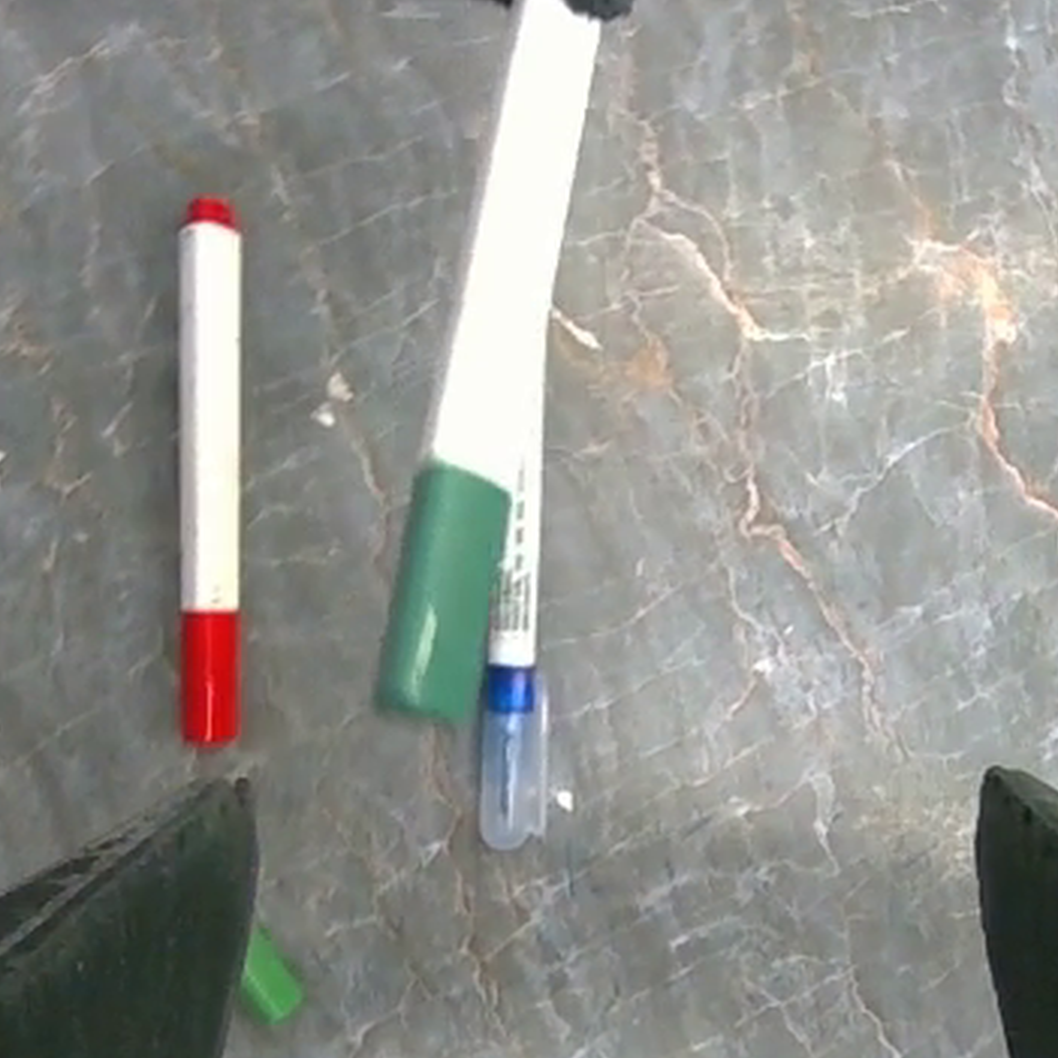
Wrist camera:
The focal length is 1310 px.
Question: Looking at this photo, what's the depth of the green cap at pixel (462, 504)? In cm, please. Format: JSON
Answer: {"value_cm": 15.5}

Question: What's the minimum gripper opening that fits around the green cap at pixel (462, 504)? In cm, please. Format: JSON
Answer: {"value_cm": 1.1}

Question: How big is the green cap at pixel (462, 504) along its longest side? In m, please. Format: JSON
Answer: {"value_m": 0.031}

